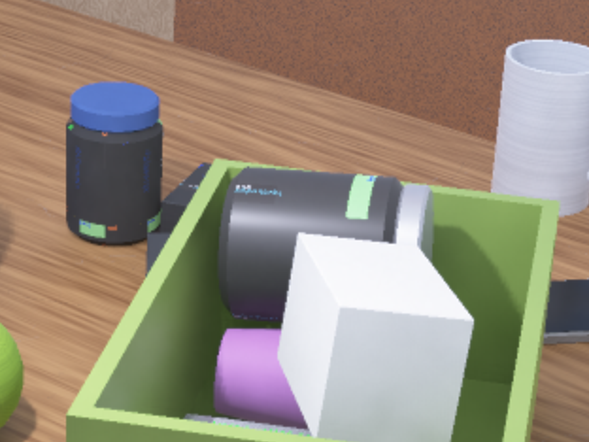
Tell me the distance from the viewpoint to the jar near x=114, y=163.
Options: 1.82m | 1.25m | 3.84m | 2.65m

1.25m

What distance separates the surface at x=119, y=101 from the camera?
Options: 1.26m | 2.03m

1.26m

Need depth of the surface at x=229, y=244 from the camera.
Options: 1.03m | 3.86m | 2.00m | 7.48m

1.03m

